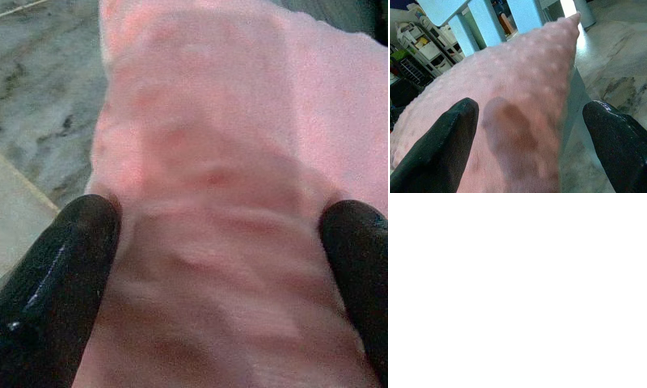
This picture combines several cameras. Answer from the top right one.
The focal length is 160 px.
Point (503, 175) is it farther from camera than point (509, 119)? Answer yes or no.
No

How much is the distance from point (507, 162) to point (536, 11)? Tell me briefly.
Roughly 235 mm.

Measure the straight-line distance from point (503, 175) to the pillow @ (522, 121). Answer in a sentence.
It comes to 39 mm.

Depth estimate for the pillow @ (522, 121), please. Answer in a sentence.
The pillow @ (522, 121) sits about 123 mm away.

What's the z-distance of point (507, 162) from the camera? Tell me briefly.
105 mm from the camera.

